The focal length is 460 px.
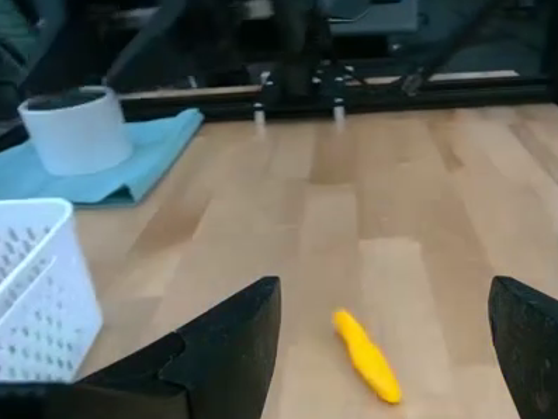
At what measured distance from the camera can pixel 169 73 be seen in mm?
248

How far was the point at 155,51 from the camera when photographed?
24.1cm

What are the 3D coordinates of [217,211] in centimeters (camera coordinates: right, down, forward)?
(-5.4, 0.2, 42.8)

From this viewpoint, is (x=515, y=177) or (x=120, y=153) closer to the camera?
(x=515, y=177)

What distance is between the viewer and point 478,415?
20.8cm

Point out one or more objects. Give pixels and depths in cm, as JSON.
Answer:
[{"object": "banana", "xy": [366, 355], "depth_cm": 24.4}]

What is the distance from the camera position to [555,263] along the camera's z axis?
0.297 meters

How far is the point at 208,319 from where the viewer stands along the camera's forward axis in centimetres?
8.3

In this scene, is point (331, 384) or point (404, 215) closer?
point (331, 384)

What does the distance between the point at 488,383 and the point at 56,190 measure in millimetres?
443

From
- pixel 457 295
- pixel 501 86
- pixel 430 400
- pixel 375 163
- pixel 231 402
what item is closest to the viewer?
pixel 231 402

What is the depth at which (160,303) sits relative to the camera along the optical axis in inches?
12.75

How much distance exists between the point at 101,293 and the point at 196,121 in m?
0.334

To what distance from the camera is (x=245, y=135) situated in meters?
0.591

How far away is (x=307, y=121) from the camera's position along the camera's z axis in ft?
1.997

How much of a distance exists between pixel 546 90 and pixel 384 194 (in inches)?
13.42

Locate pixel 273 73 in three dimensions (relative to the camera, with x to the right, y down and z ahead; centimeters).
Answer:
(-0.6, -19.9, 68.3)
